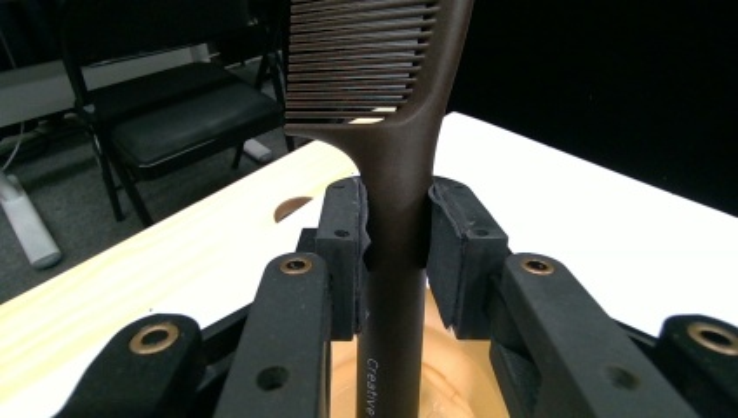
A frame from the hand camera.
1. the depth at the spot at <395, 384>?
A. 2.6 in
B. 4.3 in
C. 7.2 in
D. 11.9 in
B. 4.3 in
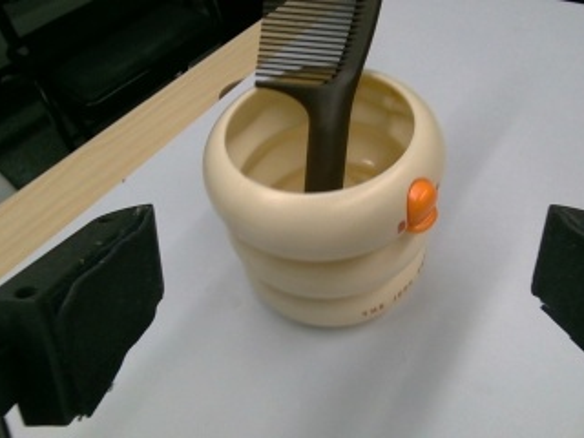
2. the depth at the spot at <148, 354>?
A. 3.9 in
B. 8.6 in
B. 8.6 in
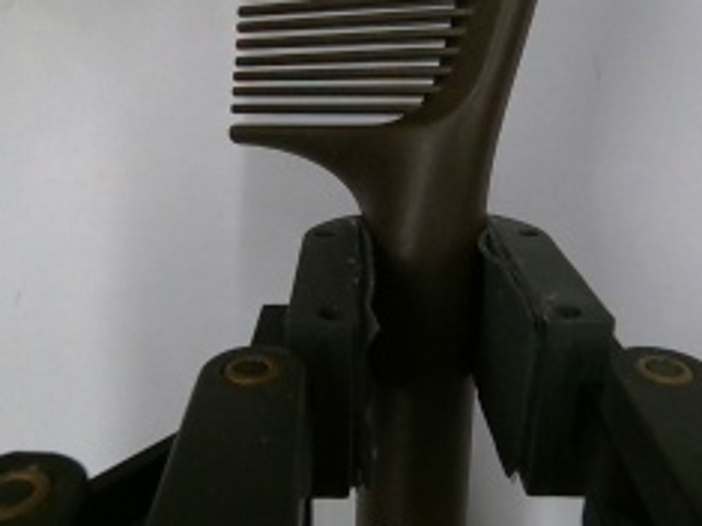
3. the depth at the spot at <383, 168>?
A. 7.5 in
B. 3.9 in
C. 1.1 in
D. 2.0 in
B. 3.9 in
